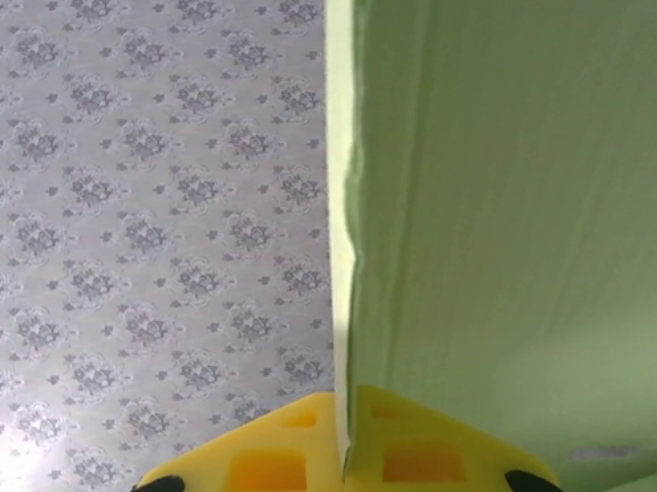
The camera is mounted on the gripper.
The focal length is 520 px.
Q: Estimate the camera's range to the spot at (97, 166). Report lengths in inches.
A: 25.2
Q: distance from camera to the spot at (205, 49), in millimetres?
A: 650
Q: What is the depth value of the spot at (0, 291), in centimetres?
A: 63.1
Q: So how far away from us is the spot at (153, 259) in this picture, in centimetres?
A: 64.8
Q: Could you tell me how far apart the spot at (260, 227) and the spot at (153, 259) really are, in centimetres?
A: 13.8
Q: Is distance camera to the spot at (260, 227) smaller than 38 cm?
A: No.
